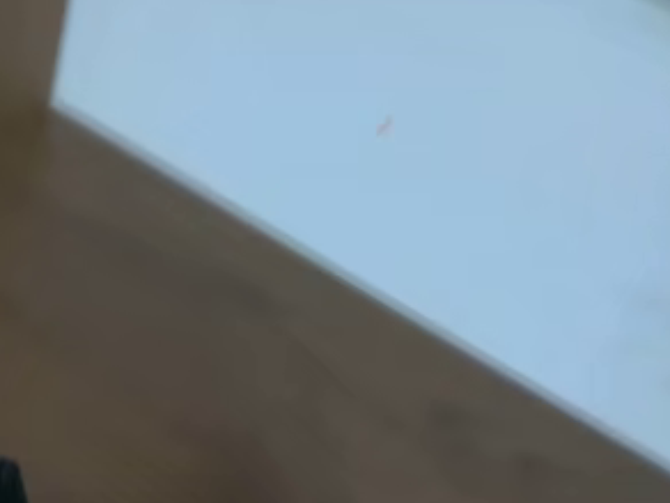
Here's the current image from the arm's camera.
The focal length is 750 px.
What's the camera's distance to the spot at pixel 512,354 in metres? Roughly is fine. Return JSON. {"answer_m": 0.70}
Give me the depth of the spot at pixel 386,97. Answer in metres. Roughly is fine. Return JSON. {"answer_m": 0.64}
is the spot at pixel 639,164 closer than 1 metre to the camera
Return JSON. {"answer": true}
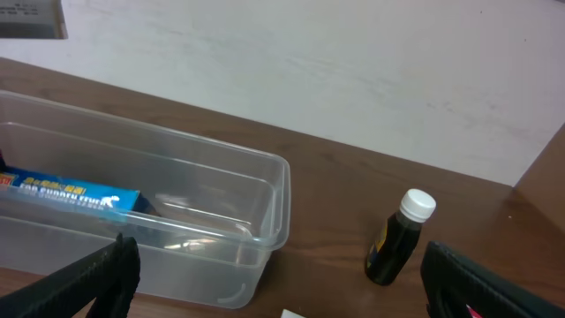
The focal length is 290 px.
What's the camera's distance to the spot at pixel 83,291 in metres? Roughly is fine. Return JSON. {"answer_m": 0.07}
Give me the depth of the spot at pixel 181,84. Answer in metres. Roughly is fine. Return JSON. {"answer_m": 0.58}
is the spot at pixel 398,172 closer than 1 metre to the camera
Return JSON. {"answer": true}
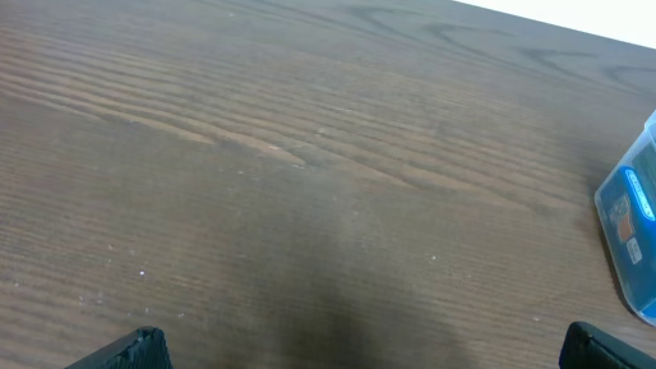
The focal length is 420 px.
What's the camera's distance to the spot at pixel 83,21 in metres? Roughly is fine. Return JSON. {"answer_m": 0.37}
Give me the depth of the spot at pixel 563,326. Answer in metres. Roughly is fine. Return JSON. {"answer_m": 0.22}
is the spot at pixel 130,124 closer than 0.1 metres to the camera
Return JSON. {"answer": false}
